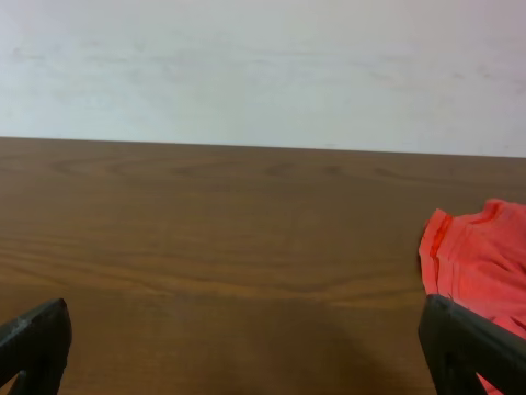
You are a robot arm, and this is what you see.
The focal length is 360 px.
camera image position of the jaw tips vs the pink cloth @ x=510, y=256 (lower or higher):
Lower
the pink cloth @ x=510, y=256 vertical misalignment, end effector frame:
13.0 cm down
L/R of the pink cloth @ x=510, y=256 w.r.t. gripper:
Right
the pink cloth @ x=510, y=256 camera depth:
35.2 cm
